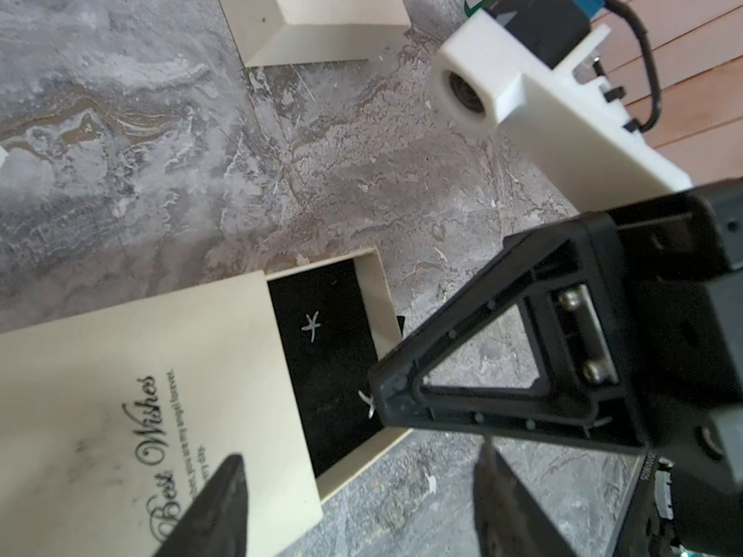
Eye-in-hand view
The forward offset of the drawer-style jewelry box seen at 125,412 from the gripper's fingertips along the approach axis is 0.7 in.
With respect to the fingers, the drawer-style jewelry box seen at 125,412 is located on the left.
